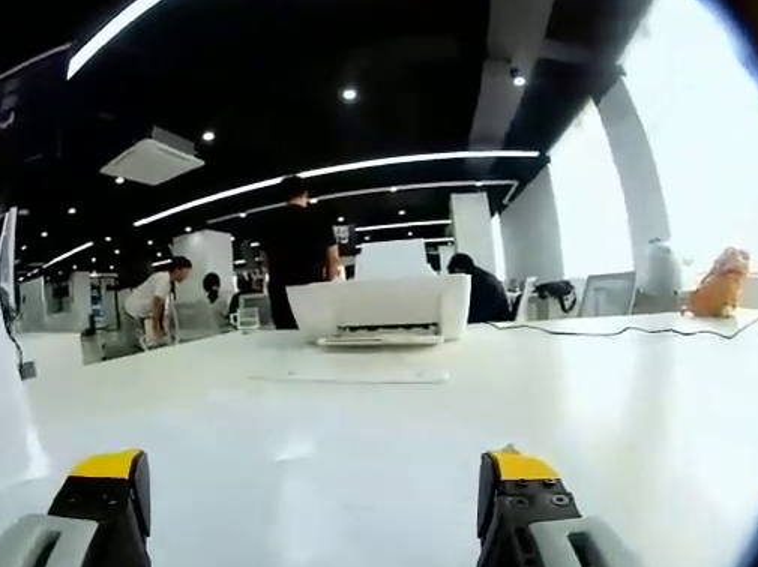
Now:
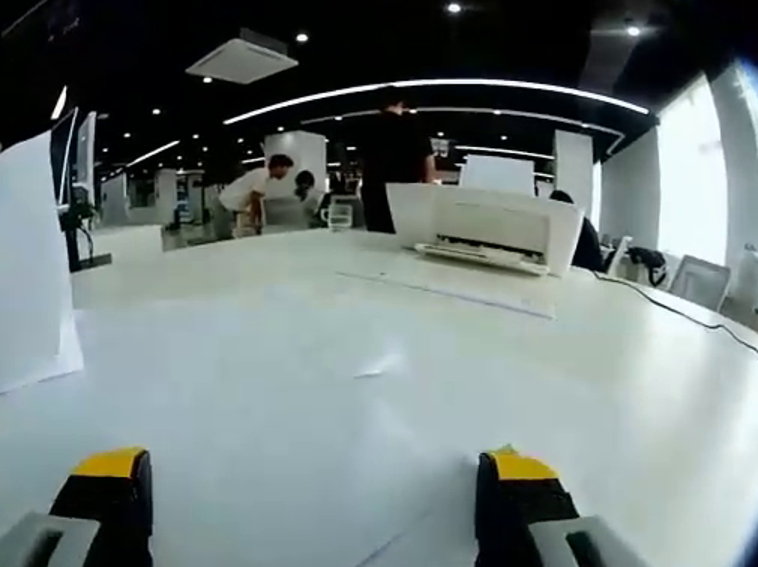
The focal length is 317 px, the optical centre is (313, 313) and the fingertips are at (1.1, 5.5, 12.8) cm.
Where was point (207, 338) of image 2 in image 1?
[149, 443]
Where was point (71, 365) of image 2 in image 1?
[37, 469]
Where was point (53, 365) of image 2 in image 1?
[22, 468]
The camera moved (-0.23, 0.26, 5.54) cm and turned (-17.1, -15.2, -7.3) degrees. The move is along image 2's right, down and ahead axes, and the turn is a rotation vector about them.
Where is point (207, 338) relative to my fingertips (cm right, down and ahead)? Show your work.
Match in image 1: (149, 443)
Lens distortion: too large to triangulate
Depth ≈ 23.3 cm
Right of the camera ≈ -8.1 cm
Down from the camera ≈ 1.9 cm
From the fingertips = (right, down, depth) − fingertips = (-8.1, 1.9, 23.3) − (1.1, 5.5, 12.8) = (-9.2, -3.6, 10.5) cm
Between the fingers? no
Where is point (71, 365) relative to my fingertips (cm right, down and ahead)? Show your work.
Match in image 1: (37, 469)
Lens distortion: too large to triangulate
Depth ≈ 17.0 cm
Right of the camera ≈ -16.7 cm
Down from the camera ≈ 3.6 cm
From the fingertips = (right, down, depth) − fingertips = (-16.7, 3.6, 17.0) − (1.1, 5.5, 12.8) = (-17.8, -1.9, 4.2) cm
Between the fingers? no
